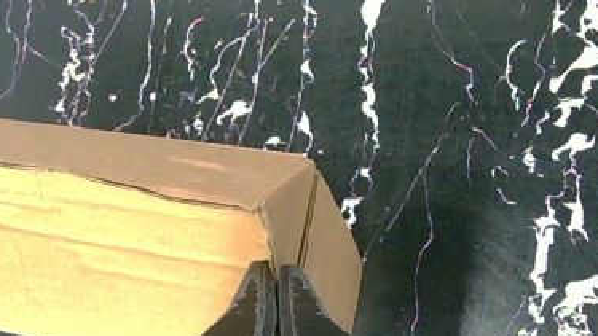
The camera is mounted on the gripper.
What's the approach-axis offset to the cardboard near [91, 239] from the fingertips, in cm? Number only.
1.8

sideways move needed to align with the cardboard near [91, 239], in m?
0.049 to the left

